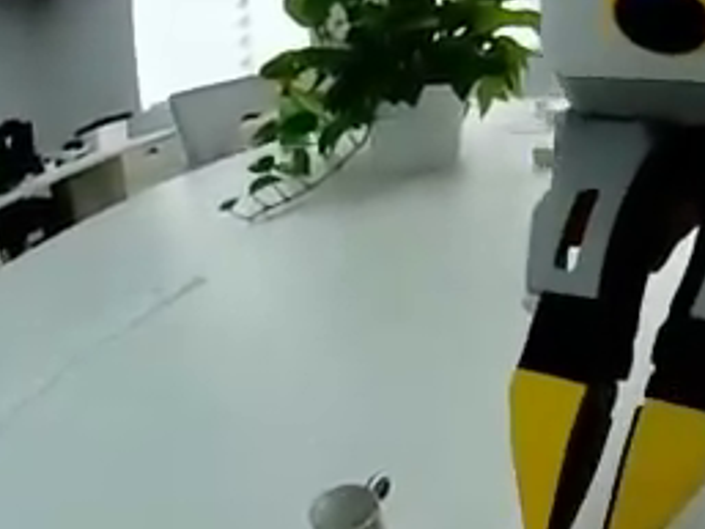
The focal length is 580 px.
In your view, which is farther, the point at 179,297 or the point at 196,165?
the point at 196,165

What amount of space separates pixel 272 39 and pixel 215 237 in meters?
2.88

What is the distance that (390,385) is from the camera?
12.54 inches

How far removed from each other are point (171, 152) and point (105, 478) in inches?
123.49

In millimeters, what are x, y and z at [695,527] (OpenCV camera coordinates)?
(132, 101, 180)

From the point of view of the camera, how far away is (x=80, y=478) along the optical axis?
293 mm

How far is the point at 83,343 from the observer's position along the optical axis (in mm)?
475

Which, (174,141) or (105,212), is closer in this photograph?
(105,212)

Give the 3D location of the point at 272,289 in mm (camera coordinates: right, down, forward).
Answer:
(-67, 18, 491)

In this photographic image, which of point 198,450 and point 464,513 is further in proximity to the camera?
point 198,450

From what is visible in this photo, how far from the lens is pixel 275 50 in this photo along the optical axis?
325.9cm

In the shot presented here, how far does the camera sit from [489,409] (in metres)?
0.28

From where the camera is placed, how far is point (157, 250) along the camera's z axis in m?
0.70

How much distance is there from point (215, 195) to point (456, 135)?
0.39 meters

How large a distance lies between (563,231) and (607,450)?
13.7cm

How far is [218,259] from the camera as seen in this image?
0.60 m

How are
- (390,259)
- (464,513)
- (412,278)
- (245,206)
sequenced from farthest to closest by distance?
(245,206) → (390,259) → (412,278) → (464,513)

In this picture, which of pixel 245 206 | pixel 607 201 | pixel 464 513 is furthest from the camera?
pixel 245 206

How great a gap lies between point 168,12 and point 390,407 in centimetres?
415.1

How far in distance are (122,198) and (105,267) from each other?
102.14 inches

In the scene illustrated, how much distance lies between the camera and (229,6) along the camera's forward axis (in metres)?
3.38

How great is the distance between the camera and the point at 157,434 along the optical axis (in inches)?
12.53

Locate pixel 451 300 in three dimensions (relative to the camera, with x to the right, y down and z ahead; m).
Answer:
(0.071, 0.026, 0.413)
